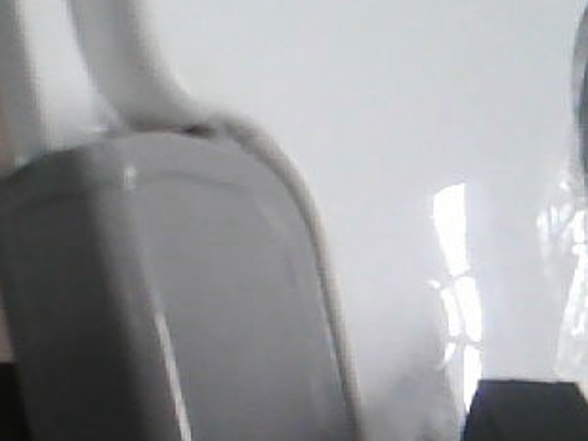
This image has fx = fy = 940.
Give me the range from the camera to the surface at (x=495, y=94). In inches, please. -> 5.3
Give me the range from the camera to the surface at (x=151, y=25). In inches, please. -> 3.5
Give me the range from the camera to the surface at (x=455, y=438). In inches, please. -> 4.7
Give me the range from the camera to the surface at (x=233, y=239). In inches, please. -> 3.6
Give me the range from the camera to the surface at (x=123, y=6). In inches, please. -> 3.5
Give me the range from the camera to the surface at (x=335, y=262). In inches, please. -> 4.1
